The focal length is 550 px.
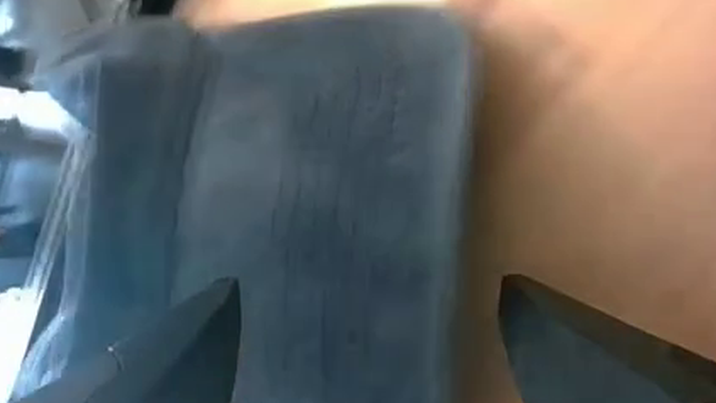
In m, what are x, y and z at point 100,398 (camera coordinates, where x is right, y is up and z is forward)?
(-0.028, -0.022, 0.058)

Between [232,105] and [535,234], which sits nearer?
[535,234]

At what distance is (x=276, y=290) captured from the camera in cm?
14.6

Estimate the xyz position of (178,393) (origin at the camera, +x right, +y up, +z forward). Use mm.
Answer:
(-23, -25, 69)

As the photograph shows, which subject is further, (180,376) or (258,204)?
(258,204)

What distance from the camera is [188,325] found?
7.9cm

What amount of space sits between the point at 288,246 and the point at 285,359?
0.03 meters

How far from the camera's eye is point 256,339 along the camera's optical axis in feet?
0.49

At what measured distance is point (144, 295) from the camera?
0.582 feet

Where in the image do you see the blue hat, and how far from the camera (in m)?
[332, 215], 0.137 m

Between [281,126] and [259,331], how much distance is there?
0.185 ft

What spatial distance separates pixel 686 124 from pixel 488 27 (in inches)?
2.03

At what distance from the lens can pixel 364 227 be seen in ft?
0.43

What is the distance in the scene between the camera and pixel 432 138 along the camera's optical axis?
123 mm

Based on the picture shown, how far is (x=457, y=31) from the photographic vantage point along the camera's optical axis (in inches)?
4.77

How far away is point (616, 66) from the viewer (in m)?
0.11

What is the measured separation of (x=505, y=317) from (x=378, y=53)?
0.07 m
